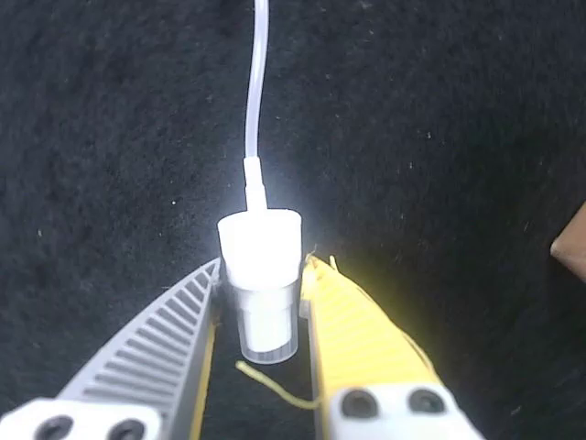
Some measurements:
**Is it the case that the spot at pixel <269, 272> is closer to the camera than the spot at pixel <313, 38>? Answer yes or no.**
yes

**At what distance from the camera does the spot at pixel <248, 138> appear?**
around 14.4 centimeters

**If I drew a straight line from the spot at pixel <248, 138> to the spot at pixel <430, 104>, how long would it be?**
around 6.6 centimeters

